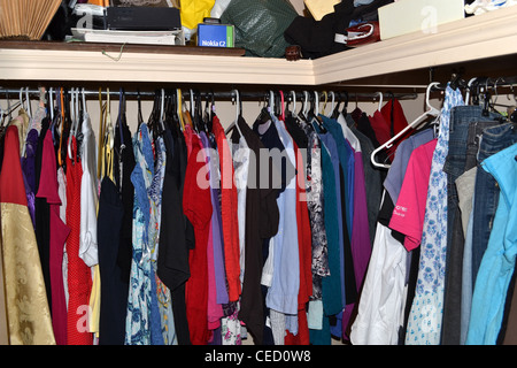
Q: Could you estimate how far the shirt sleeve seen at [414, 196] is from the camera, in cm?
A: 212.6 cm
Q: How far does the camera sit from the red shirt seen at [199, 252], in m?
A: 2.413 m
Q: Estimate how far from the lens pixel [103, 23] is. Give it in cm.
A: 235.8 cm
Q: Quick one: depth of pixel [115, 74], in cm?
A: 228.9 cm
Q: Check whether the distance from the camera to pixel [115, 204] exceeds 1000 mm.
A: Yes
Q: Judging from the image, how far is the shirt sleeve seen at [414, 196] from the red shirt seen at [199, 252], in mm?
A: 739 mm
